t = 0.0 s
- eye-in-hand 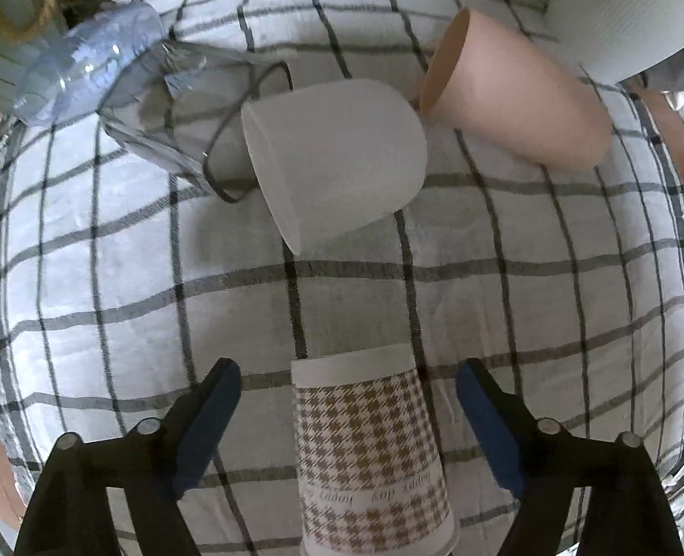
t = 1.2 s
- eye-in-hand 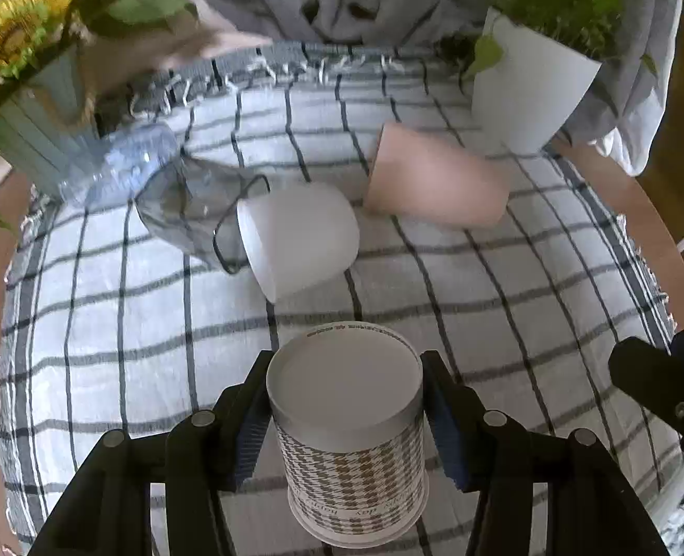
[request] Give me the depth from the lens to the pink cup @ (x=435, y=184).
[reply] 21.6 centimeters
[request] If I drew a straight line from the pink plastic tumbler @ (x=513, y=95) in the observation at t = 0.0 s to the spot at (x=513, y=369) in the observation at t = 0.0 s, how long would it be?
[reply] 14.7 centimeters
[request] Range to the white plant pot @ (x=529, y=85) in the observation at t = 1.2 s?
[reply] 24.1 centimeters
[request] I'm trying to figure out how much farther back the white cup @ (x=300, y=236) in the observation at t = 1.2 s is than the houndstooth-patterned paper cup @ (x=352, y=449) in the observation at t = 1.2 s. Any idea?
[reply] 9.3 centimeters
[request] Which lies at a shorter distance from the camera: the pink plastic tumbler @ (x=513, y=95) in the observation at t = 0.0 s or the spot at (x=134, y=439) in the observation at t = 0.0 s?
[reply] The spot at (x=134, y=439) in the observation at t = 0.0 s
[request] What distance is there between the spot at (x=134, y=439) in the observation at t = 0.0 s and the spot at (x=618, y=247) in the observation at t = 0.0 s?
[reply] 28.6 centimeters
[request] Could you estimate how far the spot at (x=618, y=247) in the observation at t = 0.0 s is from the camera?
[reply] 17.0 centimeters
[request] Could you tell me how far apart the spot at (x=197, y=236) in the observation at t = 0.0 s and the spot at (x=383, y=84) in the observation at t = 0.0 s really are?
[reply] 11.9 centimeters
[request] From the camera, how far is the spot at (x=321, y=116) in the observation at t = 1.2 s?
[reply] 32.5 centimeters
